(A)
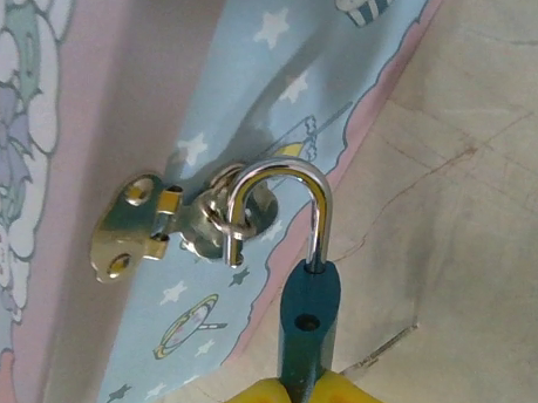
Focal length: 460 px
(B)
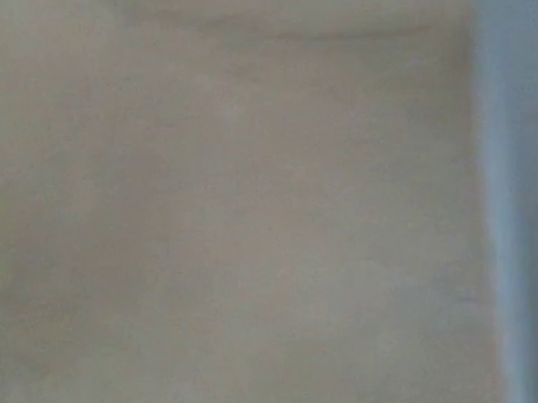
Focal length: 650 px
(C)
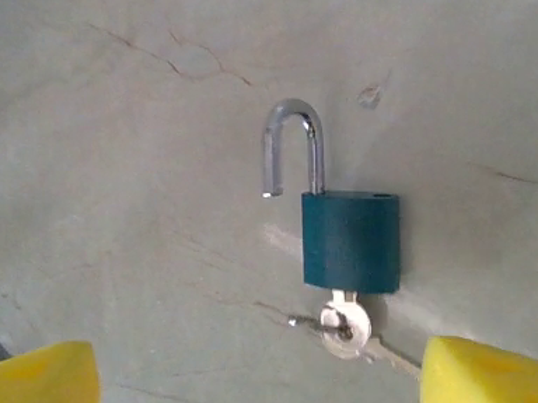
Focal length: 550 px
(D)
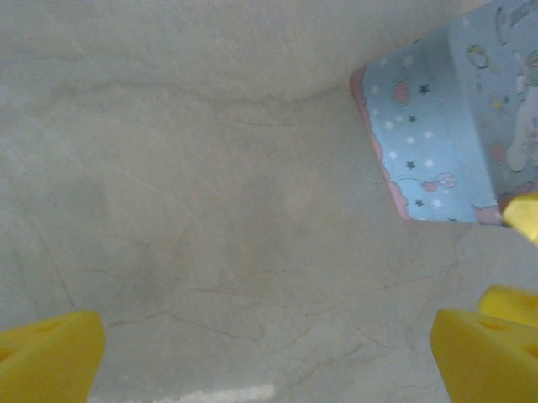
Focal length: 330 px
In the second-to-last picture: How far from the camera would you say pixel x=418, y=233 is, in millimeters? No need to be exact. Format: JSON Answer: {"value_mm": 140}
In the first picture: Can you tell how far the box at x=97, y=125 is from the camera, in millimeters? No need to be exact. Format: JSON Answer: {"value_mm": 62}
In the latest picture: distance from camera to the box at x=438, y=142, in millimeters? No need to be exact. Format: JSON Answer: {"value_mm": 203}
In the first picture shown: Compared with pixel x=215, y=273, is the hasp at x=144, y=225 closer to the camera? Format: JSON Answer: {"value": true}
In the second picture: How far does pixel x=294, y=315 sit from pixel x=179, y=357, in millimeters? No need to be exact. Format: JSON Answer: {"value_mm": 38}
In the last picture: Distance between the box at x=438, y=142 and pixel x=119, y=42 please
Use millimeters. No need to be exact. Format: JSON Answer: {"value_mm": 188}
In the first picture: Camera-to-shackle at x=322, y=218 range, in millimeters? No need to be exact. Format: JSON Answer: {"value_mm": 90}
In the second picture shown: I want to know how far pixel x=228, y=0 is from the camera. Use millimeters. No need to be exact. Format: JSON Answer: {"value_mm": 205}
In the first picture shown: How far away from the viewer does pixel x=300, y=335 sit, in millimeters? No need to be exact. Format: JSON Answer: {"value_mm": 89}
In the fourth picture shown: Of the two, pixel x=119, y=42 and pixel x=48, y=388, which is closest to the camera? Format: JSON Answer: {"value": "pixel x=48, y=388"}
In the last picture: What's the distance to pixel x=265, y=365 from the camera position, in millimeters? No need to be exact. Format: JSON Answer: {"value_mm": 200}
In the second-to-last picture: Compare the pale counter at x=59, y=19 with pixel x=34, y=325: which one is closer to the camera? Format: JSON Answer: {"value": "pale counter at x=59, y=19"}
